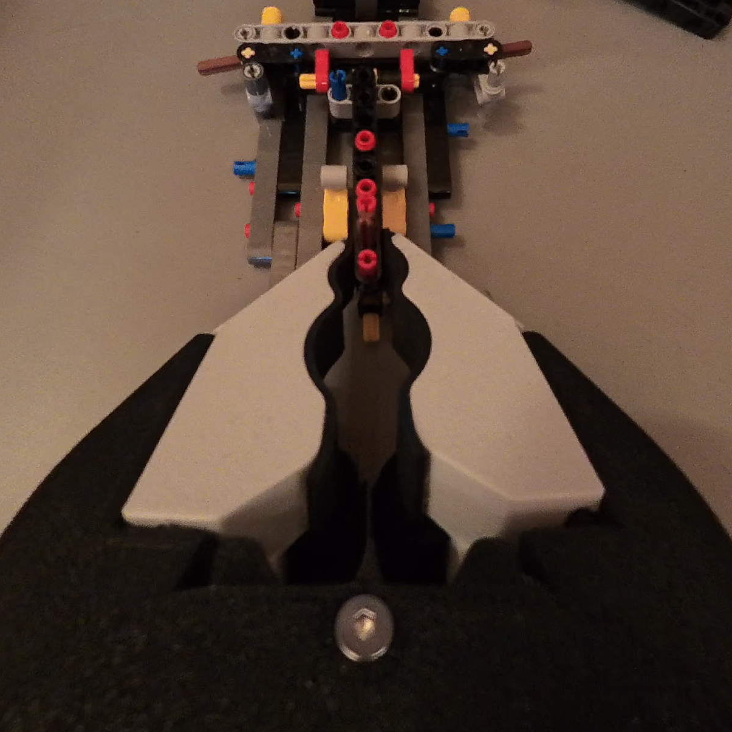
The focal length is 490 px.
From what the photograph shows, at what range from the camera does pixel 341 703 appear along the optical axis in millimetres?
51

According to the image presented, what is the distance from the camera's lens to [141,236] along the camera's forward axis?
0.159m

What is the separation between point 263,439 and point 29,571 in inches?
1.21

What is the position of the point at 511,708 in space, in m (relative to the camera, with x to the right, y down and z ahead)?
(0.013, 0.030, 0.050)

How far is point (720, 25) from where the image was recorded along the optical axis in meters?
0.179

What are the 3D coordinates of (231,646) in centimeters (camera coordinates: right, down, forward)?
(-1.3, 2.6, 5.4)

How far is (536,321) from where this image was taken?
161 mm

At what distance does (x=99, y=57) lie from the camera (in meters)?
0.170

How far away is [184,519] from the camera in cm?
6.8

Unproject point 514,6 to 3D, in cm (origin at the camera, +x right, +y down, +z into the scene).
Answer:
(6.4, -15.5, 18.5)

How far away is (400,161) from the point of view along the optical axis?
0.162 metres

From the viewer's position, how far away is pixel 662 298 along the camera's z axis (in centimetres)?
16.5

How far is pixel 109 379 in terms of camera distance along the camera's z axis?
0.151 m
